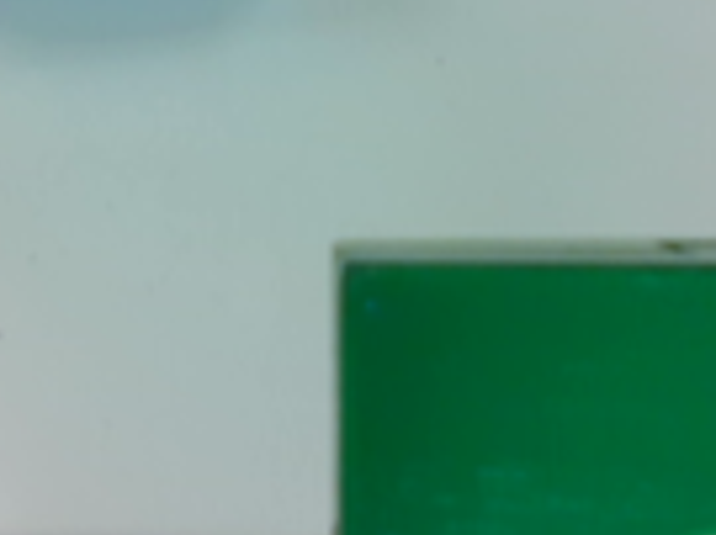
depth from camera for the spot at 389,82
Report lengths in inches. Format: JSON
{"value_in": 11.4}
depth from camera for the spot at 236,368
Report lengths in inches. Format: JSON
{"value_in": 11.6}
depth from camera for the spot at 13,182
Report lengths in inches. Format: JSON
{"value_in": 11.3}
